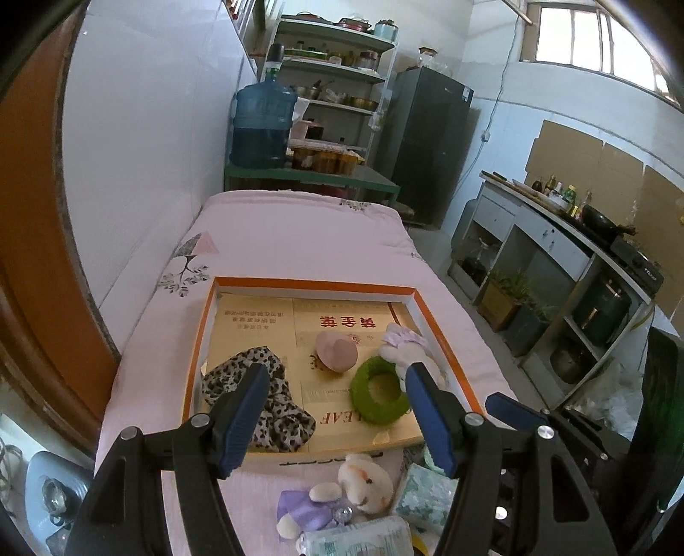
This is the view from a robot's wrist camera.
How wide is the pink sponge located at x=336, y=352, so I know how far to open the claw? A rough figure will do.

Just about 5 cm.

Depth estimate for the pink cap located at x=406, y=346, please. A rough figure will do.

26 cm or so.

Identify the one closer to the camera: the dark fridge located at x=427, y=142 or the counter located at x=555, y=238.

The counter is closest.

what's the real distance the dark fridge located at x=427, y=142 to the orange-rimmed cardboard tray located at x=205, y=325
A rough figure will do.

Somewhere around 231 cm.

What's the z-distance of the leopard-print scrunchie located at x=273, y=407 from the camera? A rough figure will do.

Looks like 21 cm.

